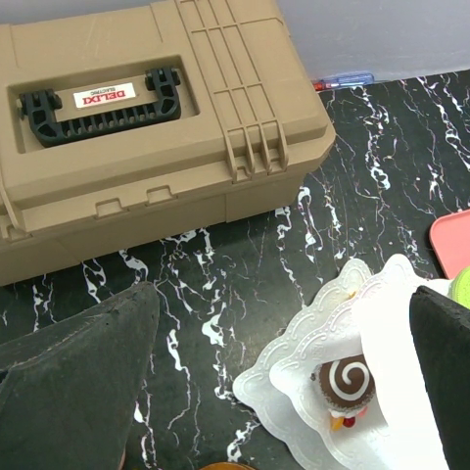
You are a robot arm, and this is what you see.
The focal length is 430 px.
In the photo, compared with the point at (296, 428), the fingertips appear higher.
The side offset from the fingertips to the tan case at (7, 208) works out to 24.2 cm left.
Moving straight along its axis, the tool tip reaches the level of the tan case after 17.1 cm.
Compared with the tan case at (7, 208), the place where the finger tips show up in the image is lower.
